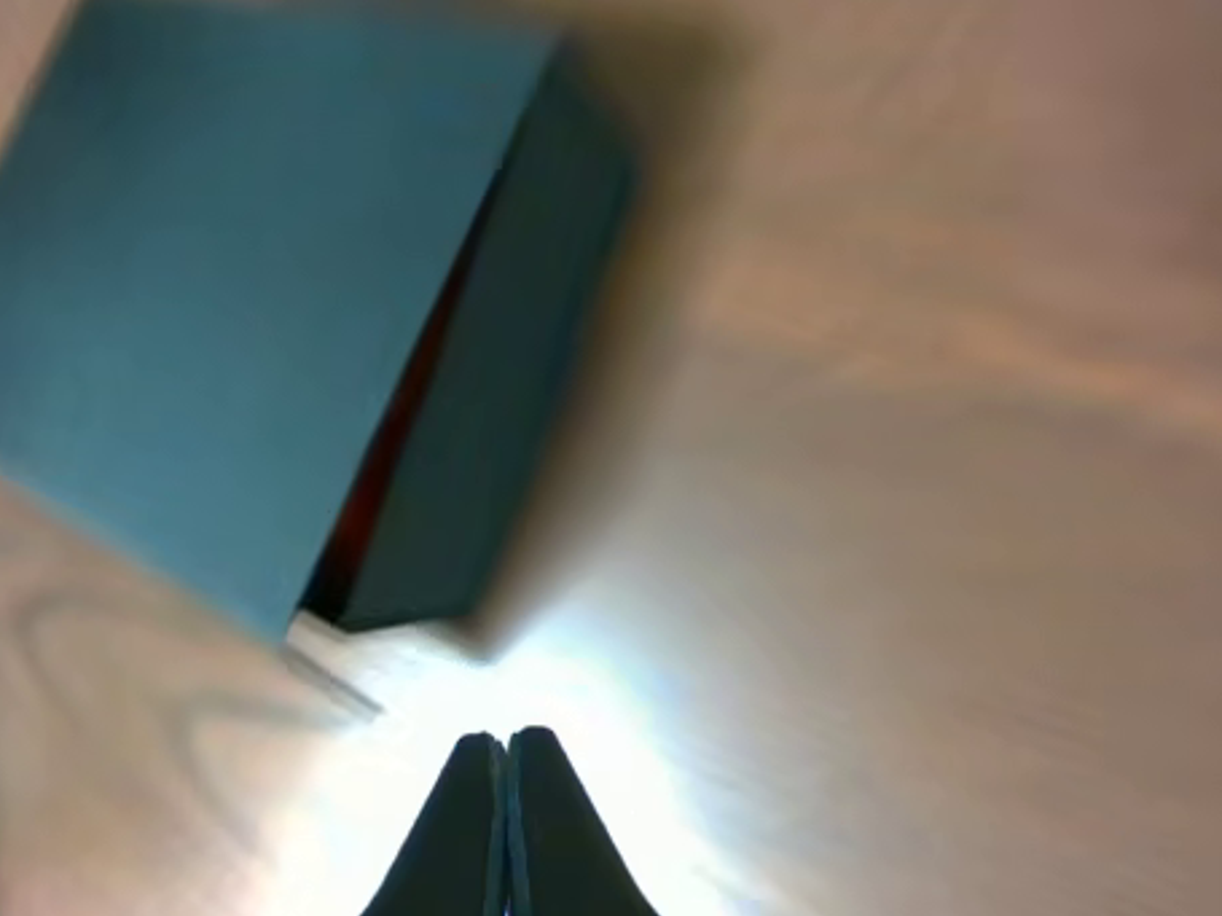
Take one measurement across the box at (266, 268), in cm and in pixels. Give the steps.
Real span: about 22.3 cm
Endpoints: (8, 146), (554, 405)
Apparent span = sqrt((554 - 8)^2 + (405 - 146)^2) = 604 px
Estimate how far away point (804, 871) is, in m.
0.268
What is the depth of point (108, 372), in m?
0.286
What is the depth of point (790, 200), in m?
0.284
